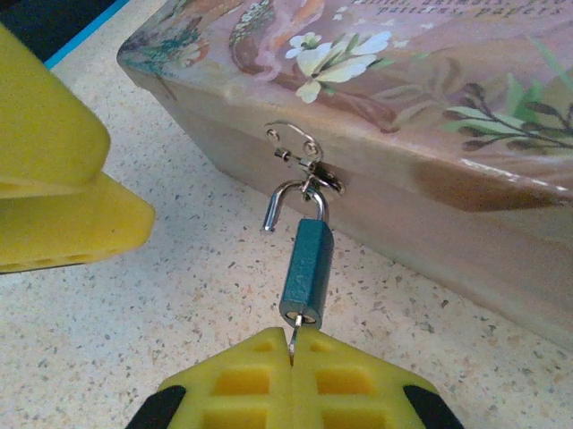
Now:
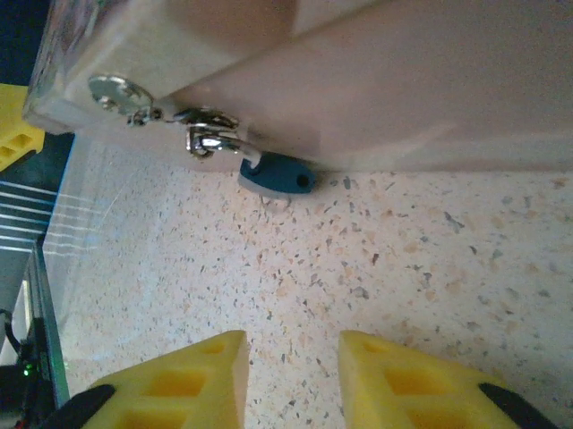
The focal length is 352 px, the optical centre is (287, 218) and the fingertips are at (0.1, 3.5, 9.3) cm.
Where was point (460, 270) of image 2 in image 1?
[519, 330]
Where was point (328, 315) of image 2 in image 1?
[388, 339]
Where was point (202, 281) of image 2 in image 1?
[229, 276]
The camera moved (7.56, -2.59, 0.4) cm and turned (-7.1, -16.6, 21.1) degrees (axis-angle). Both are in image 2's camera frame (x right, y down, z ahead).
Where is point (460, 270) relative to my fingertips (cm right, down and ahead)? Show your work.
Same point in image 1: (519, 330)
Lens distortion: small
Corrected for the turn = (519, 330) rotated by (7.1, 16.6, -21.1) degrees = (725, 173)
Shift in x = 725 - 460 = 265 px
Pixels from centre = 725 - 287 = 438 px
Depth = (focal length * move right - pixels from centre * move ahead) / shift = (352 * 7.56 - 438 * 0.4) / 265 = (2661.12 - 175.2) / 265 = 2485.92 / 265 = 9.4 cm
Right of the camera = (x - centre x) * depth / focal length = (460 - 287) * 9.4 / 352 = 4.6 cm
Down from the camera = (y - centre y) * depth / focal length = (270 - 218) * 9.4 / 352 = 1.4 cm
Offset = (right, down, depth) - fingertips = (4.6, 1.4, 9.4) - (0.1, 3.5, 9.3) = (4.5, -2.1, 0.1) cm
Between the fingers? maybe
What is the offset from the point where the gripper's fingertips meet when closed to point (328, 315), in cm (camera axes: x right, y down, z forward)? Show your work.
Same point in image 1: (388, 339)
Lens distortion: small
Corrected for the turn = (388, 339) rotated by (7.1, 16.6, -21.1) degrees = (541, 238)
Shift in x = 541 - 328 = 213 px
Pixels from centre = 541 - 287 = 254 px
Depth = (focal length * move right - pixels from centre * move ahead) / shift = (352 * 7.56 - 254 * 0.4) / 213 = (2661.12 - 101.6) / 213 = 2559.52 / 213 = 12.0 cm
Right of the camera = (x - centre x) * depth / focal length = (328 - 287) * 12.0 / 352 = 1.4 cm
Down from the camera = (y - centre y) * depth / focal length = (315 - 218) * 12.0 / 352 = 3.3 cm
Offset = (right, down, depth) - fingertips = (1.4, 3.3, 12.0) - (0.1, 3.5, 9.3) = (1.3, -0.2, 2.7) cm
Between the fingers? no
